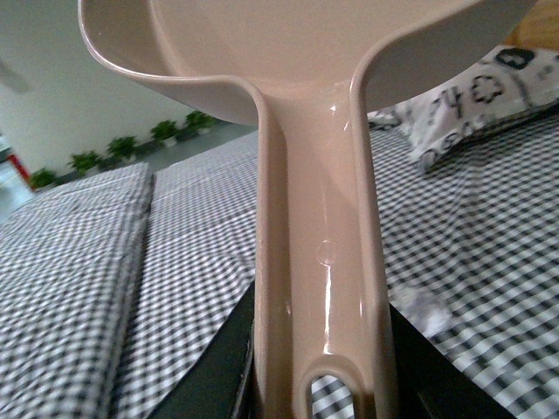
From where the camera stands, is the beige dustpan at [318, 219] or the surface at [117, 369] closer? the beige dustpan at [318, 219]
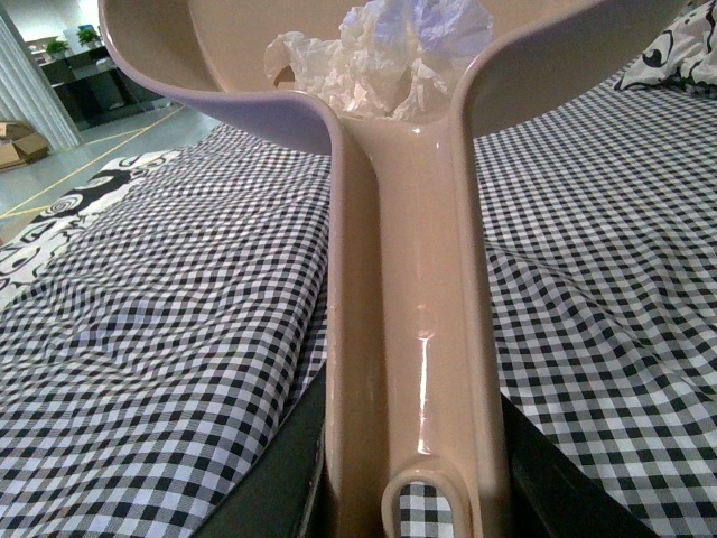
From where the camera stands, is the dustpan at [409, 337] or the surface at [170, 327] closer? the dustpan at [409, 337]
